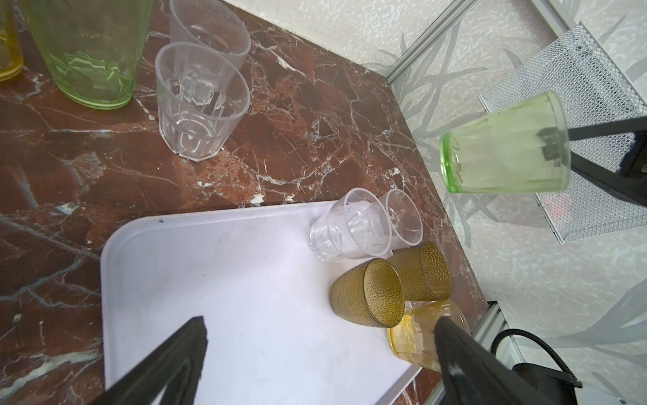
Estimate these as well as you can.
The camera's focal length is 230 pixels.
Please say whether the marble at x=91, y=170 appears left or right of the amber tumbler at x=367, y=297 in the photo.
=> left
To get to the amber tumbler at x=367, y=297, what vertical direction in the photo does the marble at x=91, y=170 need to move in?
=> down
